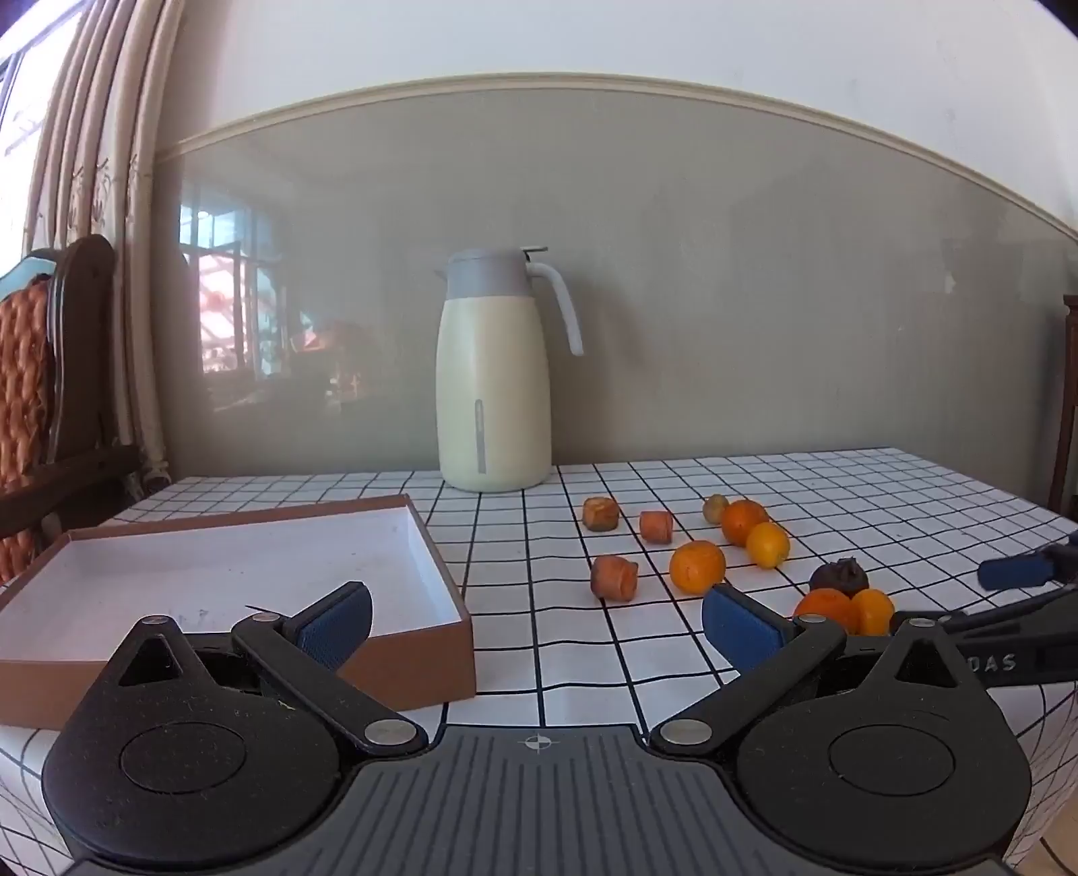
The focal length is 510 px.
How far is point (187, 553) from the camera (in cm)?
35.3
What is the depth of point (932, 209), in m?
0.642
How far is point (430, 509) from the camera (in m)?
0.530
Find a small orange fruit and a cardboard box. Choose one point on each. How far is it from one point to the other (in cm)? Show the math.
Small orange fruit: at (698, 564), depth ≈ 32.7 cm
Cardboard box: at (215, 570), depth ≈ 35.8 cm
Gap across the image ≈ 38.2 cm
Depth gap = 35.8 - 32.7 = 3.1 cm
Distance = √(gap across the image² + depth gap²) = √(38.2² + 3.1²) = 38.3 cm
